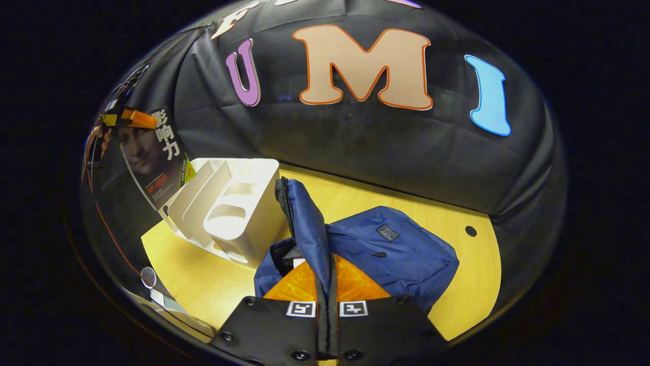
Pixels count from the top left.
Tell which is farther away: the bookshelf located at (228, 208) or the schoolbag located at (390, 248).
the schoolbag
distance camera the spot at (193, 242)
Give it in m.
approx. 0.311 m
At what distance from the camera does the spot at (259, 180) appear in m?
approx. 0.331 m
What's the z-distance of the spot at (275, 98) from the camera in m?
approx. 0.432 m
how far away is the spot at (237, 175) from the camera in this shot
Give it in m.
approx. 0.344 m
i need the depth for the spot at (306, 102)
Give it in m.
approx. 0.401 m
